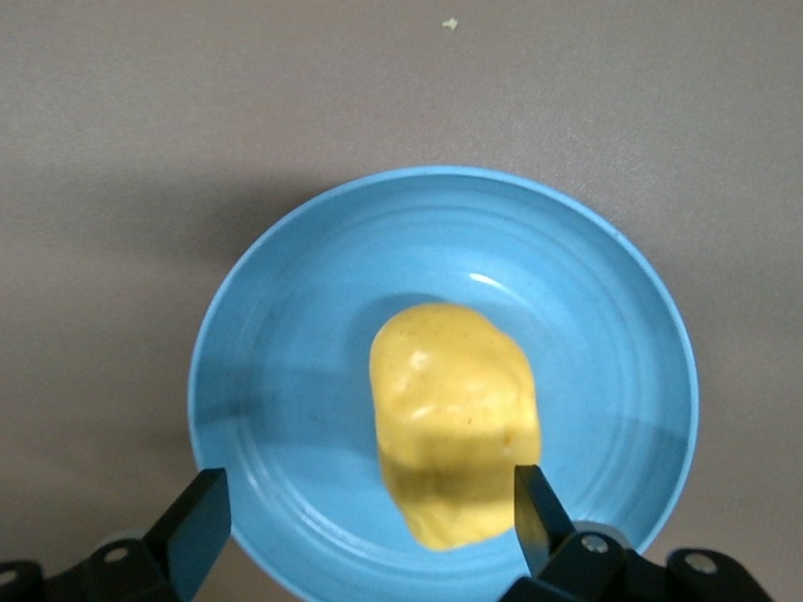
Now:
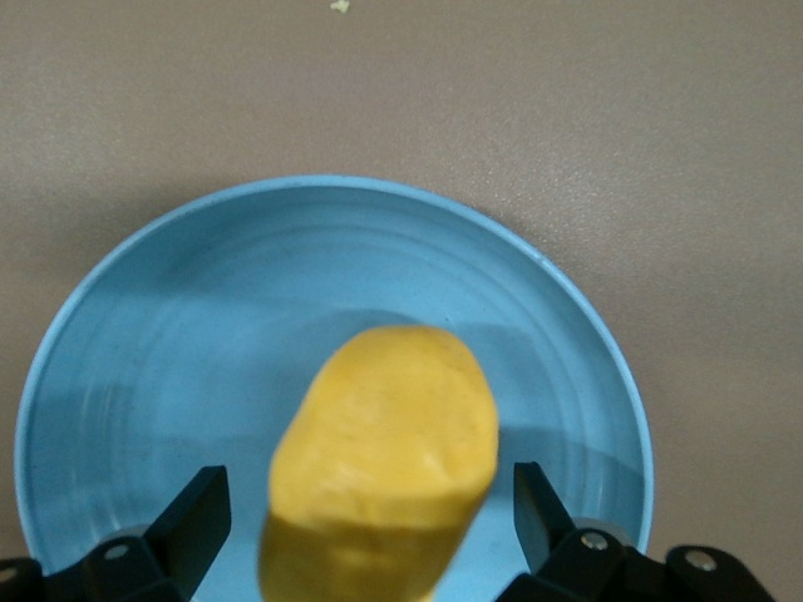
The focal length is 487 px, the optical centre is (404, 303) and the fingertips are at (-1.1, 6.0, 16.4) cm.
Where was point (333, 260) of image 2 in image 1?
[438, 234]
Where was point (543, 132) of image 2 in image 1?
[614, 129]
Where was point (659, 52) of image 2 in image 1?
[714, 62]
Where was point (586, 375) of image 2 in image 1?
[646, 337]
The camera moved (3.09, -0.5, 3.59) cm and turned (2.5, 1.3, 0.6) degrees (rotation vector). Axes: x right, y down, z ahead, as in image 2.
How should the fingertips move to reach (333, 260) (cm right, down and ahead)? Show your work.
Match in image 1: (438, 234)
Lens distortion: small
Without the rotation = (438, 234) rotated by (-2.5, -1.3, -0.6) degrees = (426, 255)
Parallax in x = 426 − 333 = 93 px
Pixels from centre = 426 − 404 = 22 px
Depth = (focal length × move right − pixels from centre × move ahead) ÷ parallax = (487 × 3.09 − 22 × 3.59) ÷ 93 = (1504.83 − 78.98) ÷ 93 = 1425.85 ÷ 93 = 15.3 cm
Right of the camera = (x − centre x) × depth ÷ focal length = (333 − 404) × 15.3 ÷ 487 = -2.2 cm
Down from the camera = (y − centre y) × depth ÷ focal length = (260 − 303) × 15.3 ÷ 487 = -1.4 cm
Offset = (right, down, depth) − fingertips = (-2.2, -1.4, 15.3) − (-1.1, 6.0, 16.4) = (-1.1, -7.4, -1.1) cm
Would the fingertips close on that exact spot? no
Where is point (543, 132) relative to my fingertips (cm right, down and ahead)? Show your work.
Match in image 1: (614, 129)
Lens distortion: small
Without the rotation = (614, 129) rotated by (-2.5, -1.3, -0.6) degrees = (596, 152)
Parallax in x = 596 − 543 = 53 px
Pixels from centre = 596 − 404 = 192 px
Depth = (focal length × move right − pixels from centre × move ahead) ÷ parallax = (487 × 3.09 − 192 × 3.59) ÷ 53 = (1504.83 − 689.28) ÷ 53 = 815.55 ÷ 53 = 15.4 cm
Right of the camera = (x − centre x) × depth ÷ focal length = (543 − 404) × 15.4 ÷ 487 = 4.4 cm
Down from the camera = (y − centre y) × depth ÷ focal length = (132 − 303) × 15.4 ÷ 487 = -5.4 cm
Offset = (right, down, depth) − fingertips = (4.4, -5.4, 15.4) − (-1.1, 6.0, 16.4) = (5.5, -11.4, -1.0) cm
Would the fingertips close on that exact spot? no
